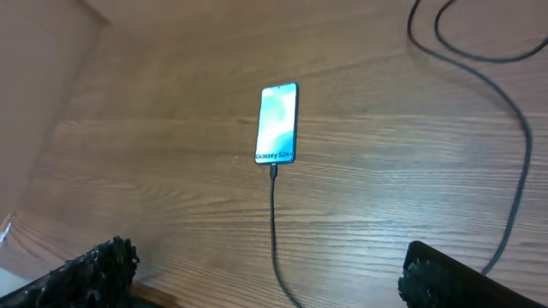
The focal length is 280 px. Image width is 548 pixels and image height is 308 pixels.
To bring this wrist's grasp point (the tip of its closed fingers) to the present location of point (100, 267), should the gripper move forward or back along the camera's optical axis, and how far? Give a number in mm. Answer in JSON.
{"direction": "back", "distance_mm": 19}

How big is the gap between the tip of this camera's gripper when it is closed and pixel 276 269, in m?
0.36

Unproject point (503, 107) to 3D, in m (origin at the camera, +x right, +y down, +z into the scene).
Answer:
(0.315, -0.062, 0.372)

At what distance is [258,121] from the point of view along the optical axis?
54.0 centimetres

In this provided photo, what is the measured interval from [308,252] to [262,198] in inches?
4.67

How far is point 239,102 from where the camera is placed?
57.9cm

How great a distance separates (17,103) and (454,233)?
111.6 cm

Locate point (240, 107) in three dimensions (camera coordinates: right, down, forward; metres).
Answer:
(-0.064, -0.094, 0.574)

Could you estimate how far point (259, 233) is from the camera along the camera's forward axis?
0.46 meters

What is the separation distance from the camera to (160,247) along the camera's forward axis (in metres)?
0.54

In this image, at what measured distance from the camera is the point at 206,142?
580 mm

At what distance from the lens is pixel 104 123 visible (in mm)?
768

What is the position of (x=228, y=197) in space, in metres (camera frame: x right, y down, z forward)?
(-0.079, 0.082, 0.511)

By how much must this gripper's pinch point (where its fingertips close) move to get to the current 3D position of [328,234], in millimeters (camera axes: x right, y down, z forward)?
(85, 87, 318)

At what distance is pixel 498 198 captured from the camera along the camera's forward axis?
0.34 meters

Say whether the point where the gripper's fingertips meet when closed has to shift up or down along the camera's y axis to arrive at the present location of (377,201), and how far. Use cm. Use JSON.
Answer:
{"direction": "down", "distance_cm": 3.5}

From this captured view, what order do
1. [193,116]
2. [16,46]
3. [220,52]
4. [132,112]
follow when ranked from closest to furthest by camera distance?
1. [193,116]
2. [220,52]
3. [132,112]
4. [16,46]

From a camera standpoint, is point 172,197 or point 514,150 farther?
point 172,197

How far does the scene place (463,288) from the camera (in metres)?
0.07

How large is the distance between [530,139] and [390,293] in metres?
0.27

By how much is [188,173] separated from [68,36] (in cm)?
75.2

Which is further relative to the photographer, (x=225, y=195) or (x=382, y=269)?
(x=225, y=195)

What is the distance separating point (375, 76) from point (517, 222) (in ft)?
0.92

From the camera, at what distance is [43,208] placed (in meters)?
0.75

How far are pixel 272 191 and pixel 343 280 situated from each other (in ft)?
0.57

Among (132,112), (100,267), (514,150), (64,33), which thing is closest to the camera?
(100,267)

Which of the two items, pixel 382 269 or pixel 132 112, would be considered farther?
pixel 132 112
